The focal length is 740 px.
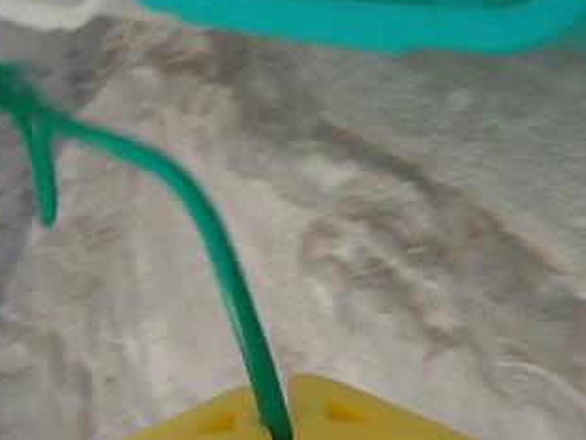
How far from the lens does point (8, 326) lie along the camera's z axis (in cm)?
59.4

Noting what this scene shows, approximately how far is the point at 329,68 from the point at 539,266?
0.165 metres

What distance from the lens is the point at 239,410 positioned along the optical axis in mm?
86

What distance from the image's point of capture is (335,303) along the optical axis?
36.2 cm

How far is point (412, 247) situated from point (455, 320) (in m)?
0.040

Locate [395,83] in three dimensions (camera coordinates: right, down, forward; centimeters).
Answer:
(5.1, -6.8, 36.4)

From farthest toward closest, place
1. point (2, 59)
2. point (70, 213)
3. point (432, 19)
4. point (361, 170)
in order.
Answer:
1. point (2, 59)
2. point (70, 213)
3. point (361, 170)
4. point (432, 19)

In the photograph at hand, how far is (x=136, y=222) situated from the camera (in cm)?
49.8

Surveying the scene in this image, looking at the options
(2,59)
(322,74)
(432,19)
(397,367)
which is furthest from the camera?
(2,59)

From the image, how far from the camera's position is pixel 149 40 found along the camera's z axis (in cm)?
54.1

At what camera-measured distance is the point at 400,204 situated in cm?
34.7

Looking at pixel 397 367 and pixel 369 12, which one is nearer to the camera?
pixel 369 12

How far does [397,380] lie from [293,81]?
17.9 centimetres

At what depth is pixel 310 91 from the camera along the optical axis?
1.332ft

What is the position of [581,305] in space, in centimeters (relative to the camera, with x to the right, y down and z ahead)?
(10.7, 3.1, 27.9)

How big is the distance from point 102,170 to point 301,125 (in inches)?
8.12

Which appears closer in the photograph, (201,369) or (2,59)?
(201,369)

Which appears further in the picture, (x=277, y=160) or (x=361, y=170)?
(x=277, y=160)

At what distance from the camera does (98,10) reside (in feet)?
1.261

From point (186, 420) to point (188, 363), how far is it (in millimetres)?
354

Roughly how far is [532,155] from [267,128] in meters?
0.168

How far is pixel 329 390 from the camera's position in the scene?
0.297ft

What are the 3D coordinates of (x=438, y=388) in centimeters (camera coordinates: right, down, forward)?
(6.0, 6.9, 31.4)
